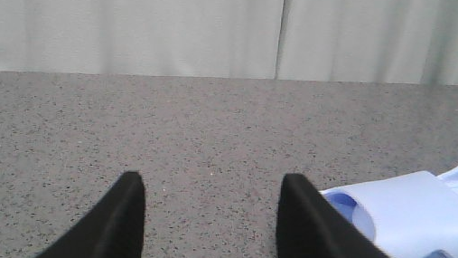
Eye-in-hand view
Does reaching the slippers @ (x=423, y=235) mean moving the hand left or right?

Right, judging by the image.

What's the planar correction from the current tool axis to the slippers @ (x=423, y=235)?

Shift 13.9 cm right and 13.0 cm down.

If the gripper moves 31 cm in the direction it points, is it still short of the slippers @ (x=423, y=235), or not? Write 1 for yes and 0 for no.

0

